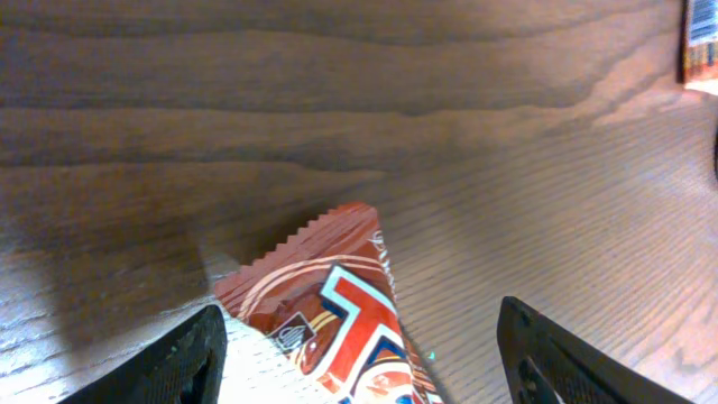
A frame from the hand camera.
The side-to-side move that centers the gripper on the barcode located at (x=697, y=28) is 224 mm to the right.
Compared with the jaws, the packet located at (x=312, y=293) is off to the left.
Ignoring sideways offset, the barcode located at (x=697, y=28) is ahead of the fingertips along the tool axis by 195 mm.
For the jaws to point directly at the barcode located at (x=697, y=28), the camera frame direction is up.
